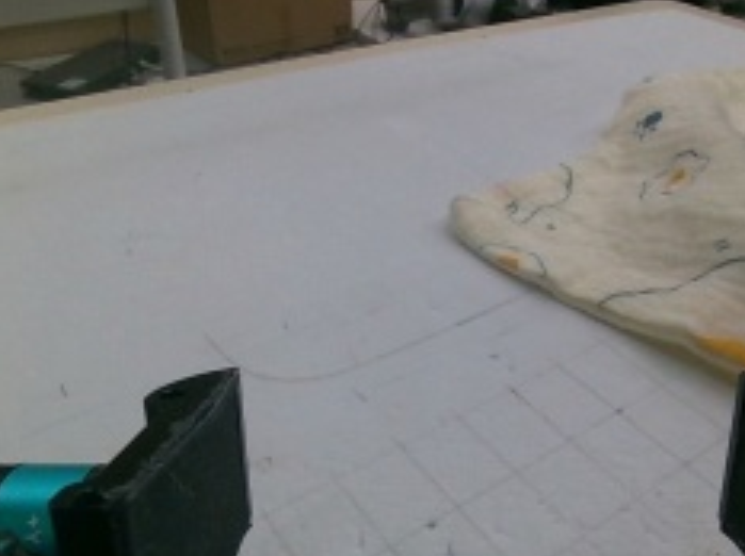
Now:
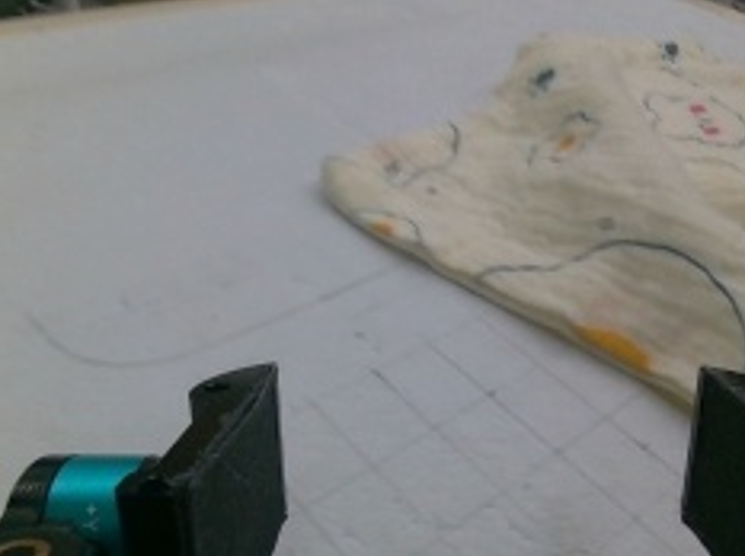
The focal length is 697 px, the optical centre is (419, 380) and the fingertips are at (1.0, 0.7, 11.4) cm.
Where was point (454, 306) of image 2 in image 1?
[579, 331]
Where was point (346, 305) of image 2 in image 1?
[481, 329]
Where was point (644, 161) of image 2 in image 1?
out of view
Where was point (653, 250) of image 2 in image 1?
out of view
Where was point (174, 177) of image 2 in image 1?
[318, 217]
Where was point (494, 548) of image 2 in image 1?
[632, 547]
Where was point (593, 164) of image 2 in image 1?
[704, 193]
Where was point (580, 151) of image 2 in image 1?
[691, 183]
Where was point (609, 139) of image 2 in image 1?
[719, 170]
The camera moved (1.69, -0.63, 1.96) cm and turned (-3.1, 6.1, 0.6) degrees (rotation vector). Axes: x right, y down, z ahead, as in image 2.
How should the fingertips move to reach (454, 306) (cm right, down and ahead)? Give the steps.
Same point in image 1: (579, 331)
Lens distortion: small
Corrected for the turn = (579, 331) rotated by (3.1, -6.1, -0.6) degrees = (502, 293)
Parallax in x = 502 - 454 = 48 px
Pixels from centre = 502 - 419 = 83 px
Depth = (focal length * move right - pixels from centre * move ahead) / parallax = (697 * 1.69 - 83 * 1.96) / 48 = (1177.93 - 162.68) / 48 = 1015.25 / 48 = 21.2 cm
Right of the camera = (x - centre x) * depth / focal length = (454 - 419) * 21.2 / 697 = 1.1 cm
Down from the camera = (y - centre y) * depth / focal length = (306 - 380) * 21.2 / 697 = -2.3 cm
Offset = (right, down, depth) - fingertips = (1.1, -2.3, 21.2) - (1.0, 0.7, 11.4) = (0.1, -3.0, 9.8) cm
Is that point where the fingertips would close? no
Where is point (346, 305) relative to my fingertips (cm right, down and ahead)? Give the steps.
Same point in image 1: (481, 329)
Lens distortion: small
Corrected for the turn = (481, 329) rotated by (3.1, -6.1, -0.6) degrees = (406, 291)
Parallax in x = 406 - 346 = 60 px
Pixels from centre = 406 - 419 = -13 px
Depth = (focal length * move right - pixels from centre * move ahead) / parallax = (697 * 1.69 - (-13) * 1.96) / 60 = (1177.93 - (-25.48)) / 60 = 1203.41 / 60 = 20.1 cm
Right of the camera = (x - centre x) * depth / focal length = (346 - 419) * 20.1 / 697 = -2.1 cm
Down from the camera = (y - centre y) * depth / focal length = (305 - 380) * 20.1 / 697 = -2.2 cm
Offset = (right, down, depth) - fingertips = (-2.1, -2.2, 20.1) - (1.0, 0.7, 11.4) = (-3.1, -2.9, 8.7) cm
Is that point where the fingertips would close? no
